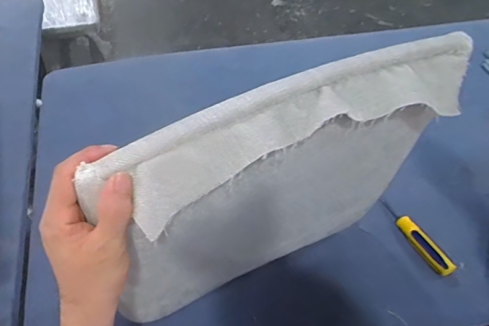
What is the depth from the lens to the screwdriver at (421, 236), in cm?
71.6
